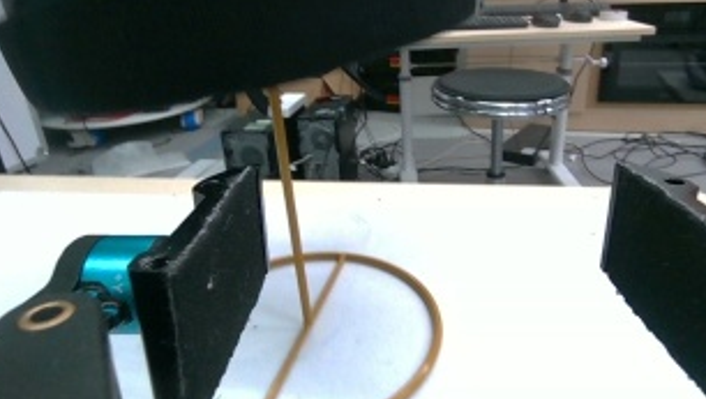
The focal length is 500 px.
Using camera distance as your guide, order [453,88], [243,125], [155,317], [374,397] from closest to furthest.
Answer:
[155,317]
[374,397]
[453,88]
[243,125]

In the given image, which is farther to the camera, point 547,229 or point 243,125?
point 243,125

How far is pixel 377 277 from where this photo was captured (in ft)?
1.115

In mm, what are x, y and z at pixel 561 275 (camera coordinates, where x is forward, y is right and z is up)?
(330, 140, -51)

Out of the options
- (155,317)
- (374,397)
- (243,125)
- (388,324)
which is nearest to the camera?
(155,317)

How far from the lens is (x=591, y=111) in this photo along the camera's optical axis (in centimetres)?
238.1

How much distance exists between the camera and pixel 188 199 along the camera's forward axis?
0.497 m

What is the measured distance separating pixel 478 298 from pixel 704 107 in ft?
8.361

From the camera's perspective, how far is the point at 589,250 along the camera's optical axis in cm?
35.5

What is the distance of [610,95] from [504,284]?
7.906ft

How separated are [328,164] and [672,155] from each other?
5.045 ft

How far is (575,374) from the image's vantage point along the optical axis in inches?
9.97

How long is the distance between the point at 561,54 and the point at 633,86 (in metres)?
0.860

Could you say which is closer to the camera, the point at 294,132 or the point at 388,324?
the point at 388,324

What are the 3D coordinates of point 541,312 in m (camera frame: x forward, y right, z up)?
(0.299, 0.114, -0.068)

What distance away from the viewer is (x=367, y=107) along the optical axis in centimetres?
276.2

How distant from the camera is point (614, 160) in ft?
6.861

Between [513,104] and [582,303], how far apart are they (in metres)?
0.782

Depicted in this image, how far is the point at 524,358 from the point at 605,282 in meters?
0.094

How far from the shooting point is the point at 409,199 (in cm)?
45.9

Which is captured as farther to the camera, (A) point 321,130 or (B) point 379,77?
(B) point 379,77

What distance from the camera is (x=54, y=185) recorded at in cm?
55.6

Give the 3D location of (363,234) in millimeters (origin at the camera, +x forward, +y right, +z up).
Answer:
(404, 9, -27)
